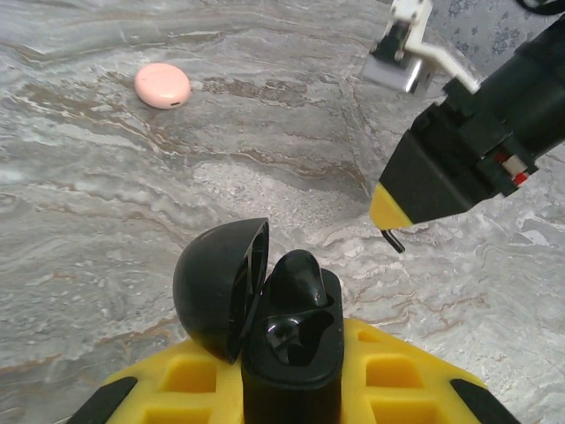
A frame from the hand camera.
1. The spot at [481, 67] or the spot at [154, 246], farther from camera?
The spot at [481, 67].
2. Is the camera closer to the spot at [136, 373] than to the spot at [192, 172]? Reply YES or NO.
YES.
3. Looking at this photo, is the spot at [351, 137] or the spot at [64, 288] farther from where the picture was taken?
The spot at [351, 137].
